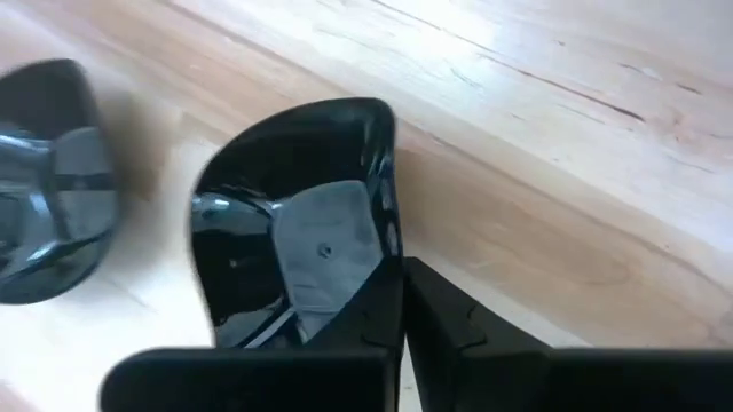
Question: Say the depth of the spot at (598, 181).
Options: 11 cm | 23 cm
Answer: 11 cm

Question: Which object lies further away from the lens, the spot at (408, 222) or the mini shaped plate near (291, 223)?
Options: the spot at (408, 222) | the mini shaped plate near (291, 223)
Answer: the spot at (408, 222)

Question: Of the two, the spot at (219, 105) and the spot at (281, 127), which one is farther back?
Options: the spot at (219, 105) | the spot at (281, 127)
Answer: the spot at (219, 105)

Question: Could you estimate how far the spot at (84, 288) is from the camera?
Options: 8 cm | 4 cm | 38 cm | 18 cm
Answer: 18 cm

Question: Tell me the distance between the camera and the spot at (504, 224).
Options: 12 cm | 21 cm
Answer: 12 cm

